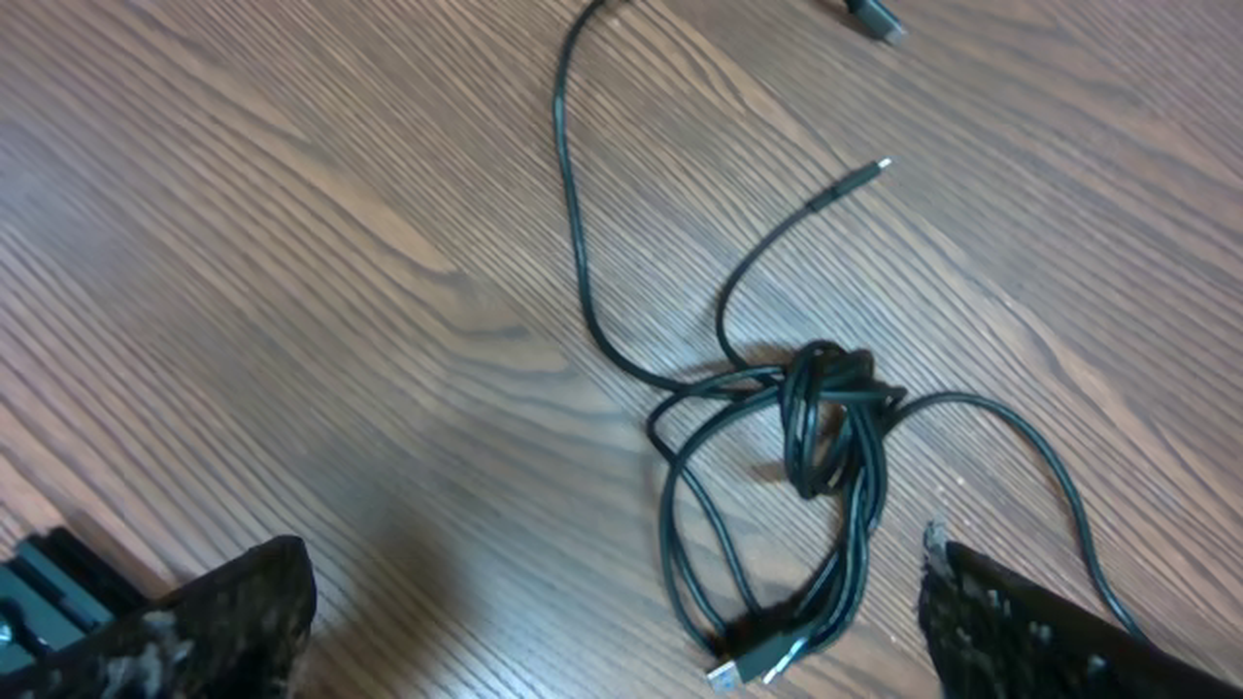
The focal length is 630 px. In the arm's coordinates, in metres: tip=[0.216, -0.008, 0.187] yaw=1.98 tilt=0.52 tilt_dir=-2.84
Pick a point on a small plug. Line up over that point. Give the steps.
Small plug: pixel (886, 35)
Where the gripper would land: (593, 450)
Offset right in the image: about 0.139 m
Offset up in the image: about 0.200 m
Image right, in the arm's axes = (cos(yaw), sin(yaw)) = (cos(1.98), sin(1.98)) = (-0.398, 0.917)
Image up, in the arm's axes = (-sin(yaw), cos(yaw)) = (-0.917, -0.398)
Move = offset right * image right + offset up * image up = 0.139 * (-0.398, 0.917) + 0.200 * (-0.917, -0.398) = (-0.239, 0.048) m
Target = tip + move = (0.216, -0.008) + (-0.239, 0.048) = (-0.023, 0.040) m
Length of the move = sqrt((-0.239)^2 + 0.048^2) = 0.244 m
Lined up before the move (within 0.02 m)? 0.244 >= 0.02, so no
